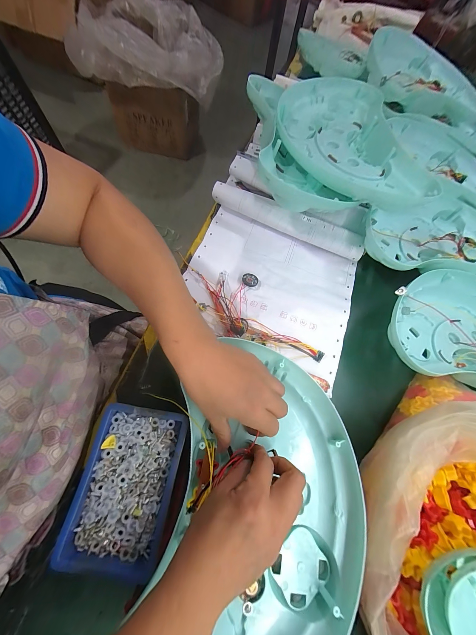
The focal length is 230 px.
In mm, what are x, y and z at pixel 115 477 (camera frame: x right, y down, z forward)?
(-127, 167, 236)

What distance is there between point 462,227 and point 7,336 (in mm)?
712

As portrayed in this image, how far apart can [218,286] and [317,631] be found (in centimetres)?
39.9

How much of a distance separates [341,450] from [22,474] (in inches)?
12.49

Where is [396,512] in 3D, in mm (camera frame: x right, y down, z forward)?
(162, 200, 232)

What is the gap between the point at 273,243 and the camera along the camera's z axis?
42.0 centimetres

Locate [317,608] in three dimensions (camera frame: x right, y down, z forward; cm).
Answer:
(8.0, 29.4, 23.0)

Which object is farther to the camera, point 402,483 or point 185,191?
point 185,191

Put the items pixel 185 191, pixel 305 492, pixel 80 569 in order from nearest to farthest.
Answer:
pixel 80 569 < pixel 305 492 < pixel 185 191

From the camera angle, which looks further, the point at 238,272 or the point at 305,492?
the point at 238,272

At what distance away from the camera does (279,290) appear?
0.389 m

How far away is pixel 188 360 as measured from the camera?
21.6cm

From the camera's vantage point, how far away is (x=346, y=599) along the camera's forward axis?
22.4cm

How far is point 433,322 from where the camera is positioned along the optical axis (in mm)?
364

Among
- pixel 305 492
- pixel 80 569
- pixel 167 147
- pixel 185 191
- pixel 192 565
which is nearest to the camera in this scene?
pixel 192 565

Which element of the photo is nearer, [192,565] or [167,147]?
[192,565]

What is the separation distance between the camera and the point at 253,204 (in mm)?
395

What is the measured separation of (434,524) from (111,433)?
38.5cm

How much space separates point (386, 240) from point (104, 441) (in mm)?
507

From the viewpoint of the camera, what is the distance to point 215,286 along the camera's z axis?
0.374 meters

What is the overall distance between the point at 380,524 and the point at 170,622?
21.5 centimetres

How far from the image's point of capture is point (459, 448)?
24.8 centimetres

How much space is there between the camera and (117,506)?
8.99 inches
